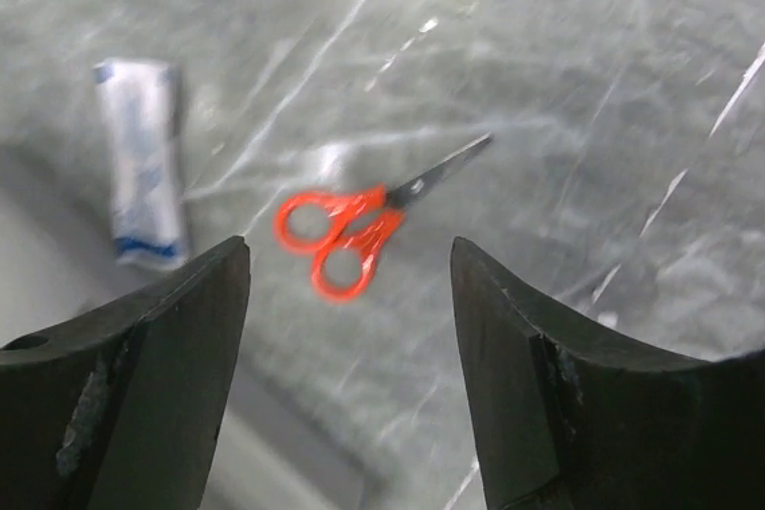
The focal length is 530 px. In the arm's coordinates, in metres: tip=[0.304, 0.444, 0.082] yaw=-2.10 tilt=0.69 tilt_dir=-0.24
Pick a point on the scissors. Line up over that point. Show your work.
Scissors: at (344, 208)
Going straight down, the gripper lands at: (387, 202)
Error right in the picture ≈ -0.016 m
Error up in the picture ≈ -0.004 m
Picture right, in the arm's axes = (cos(yaw), sin(yaw)) = (cos(-2.10), sin(-2.10)) = (-0.505, -0.863)
Picture up, in the arm's axes = (-sin(yaw), cos(yaw)) = (0.863, -0.505)
Move = error right × picture right + error up × picture up = -0.016 × (-0.505, -0.863) + (-0.004) × (0.863, -0.505) = (0.005, 0.016) m
Target = tip + move = (0.304, 0.444) + (0.005, 0.016) = (0.309, 0.460) m
Length of the move = √(0.005² + 0.016²) = 0.017 m
Lined up already (within 0.02 m)? 0.017 < 0.02, so yes
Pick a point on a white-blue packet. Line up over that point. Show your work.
White-blue packet: at (137, 90)
Going straight down, the gripper lands at: (387, 202)
Error right in the picture ≈ -0.095 m
Error up in the picture ≈ 0.042 m
Picture right, in the arm's axes = (cos(yaw), sin(yaw)) = (cos(-2.10), sin(-2.10)) = (-0.505, -0.863)
Picture up, in the arm's axes = (-sin(yaw), cos(yaw)) = (0.863, -0.505)
Move = error right × picture right + error up × picture up = -0.095 × (-0.505, -0.863) + 0.042 × (0.863, -0.505) = (0.084, 0.061) m
Target = tip + move = (0.304, 0.444) + (0.084, 0.061) = (0.388, 0.505) m
Length of the move = √(0.084² + 0.061²) = 0.104 m
Lined up already (within 0.02 m)? 0.104 ≥ 0.02, so no
